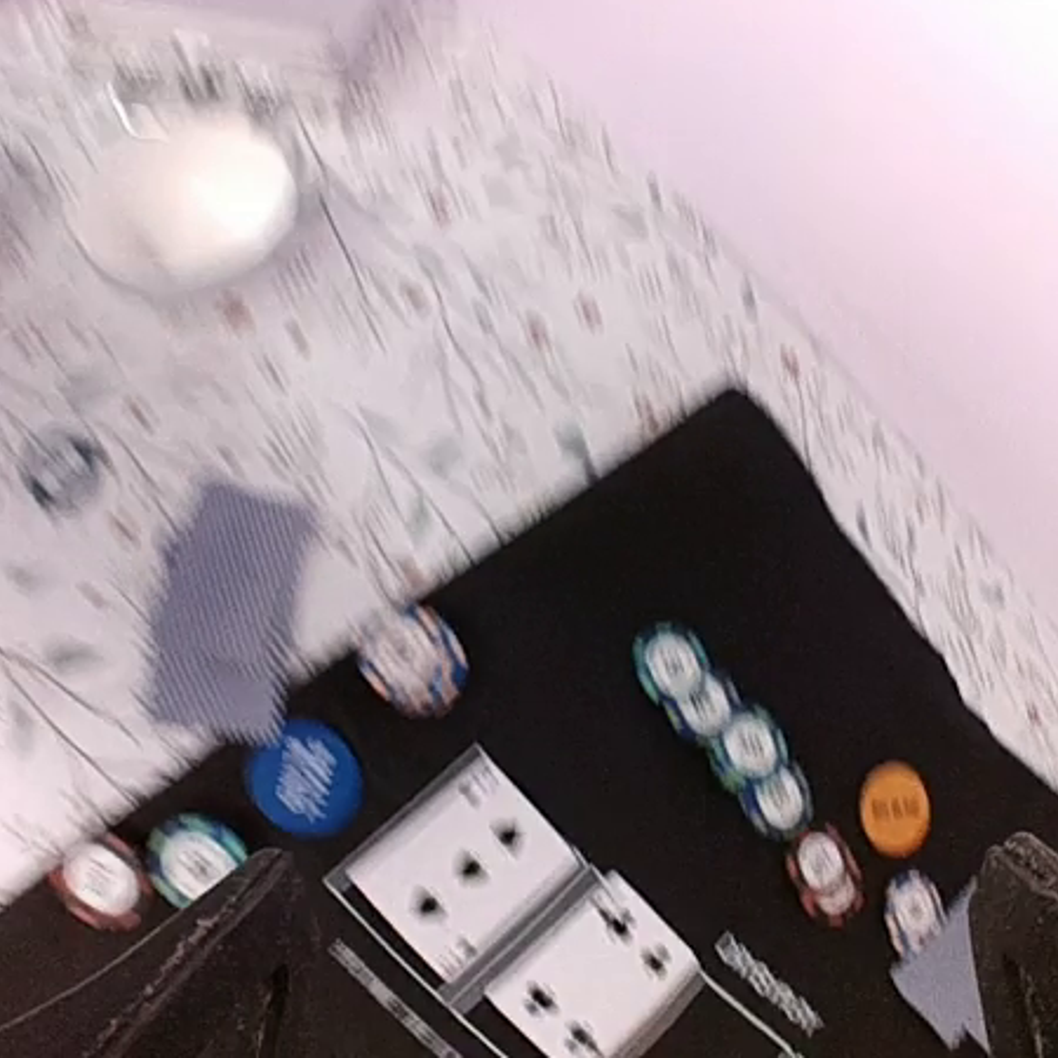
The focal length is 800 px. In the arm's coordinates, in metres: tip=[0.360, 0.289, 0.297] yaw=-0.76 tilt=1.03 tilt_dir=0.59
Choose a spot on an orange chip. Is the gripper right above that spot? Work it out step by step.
Orange chip: at (894, 798)
Where the gripper would land: (436, 917)
Gap right in the picture ≈ 0.251 m
Gap up in the picture ≈ 0.063 m
Picture right, in the arm's axes = (cos(yaw), sin(yaw)) = (cos(-0.76), sin(-0.76)) = (0.725, -0.689)
Picture up, in the arm's axes = (-sin(yaw), cos(yaw)) = (0.689, 0.725)
Move = gap right · picture right + gap up · picture up = 0.251 · (0.725, -0.689) + 0.063 · (0.689, 0.725) = (0.225, -0.127) m
New position = tip + move = (0.360, 0.289) + (0.225, -0.127) = (0.585, 0.162) m
Length of the move = √(0.225² + (-0.127)²) = 0.258 m
Lined up (within 0.02 m)? 0.258 ≥ 0.02, so no
